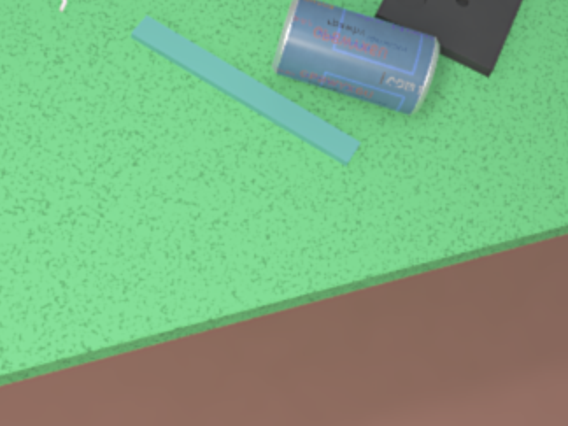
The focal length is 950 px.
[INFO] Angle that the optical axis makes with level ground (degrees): 64
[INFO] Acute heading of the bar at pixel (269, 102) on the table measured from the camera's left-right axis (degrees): 30
